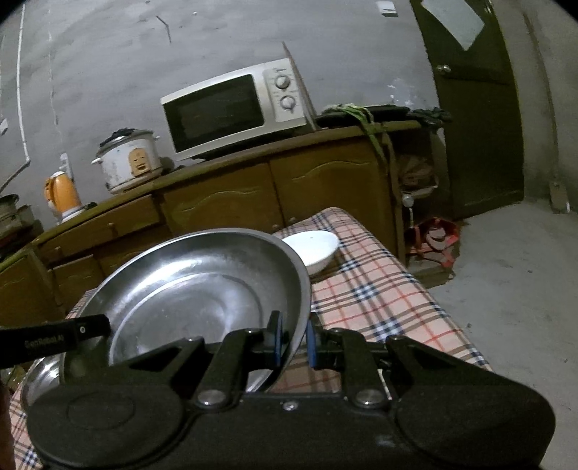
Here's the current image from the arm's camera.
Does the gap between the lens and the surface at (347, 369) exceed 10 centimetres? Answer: No
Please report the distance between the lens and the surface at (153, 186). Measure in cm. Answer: ~80.1 centimetres
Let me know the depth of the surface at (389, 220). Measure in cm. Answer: ~89.7 centimetres
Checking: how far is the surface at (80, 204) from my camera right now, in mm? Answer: ~991 millimetres
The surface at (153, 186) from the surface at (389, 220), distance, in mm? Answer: ~807 millimetres
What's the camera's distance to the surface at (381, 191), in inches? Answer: ~33.7 inches
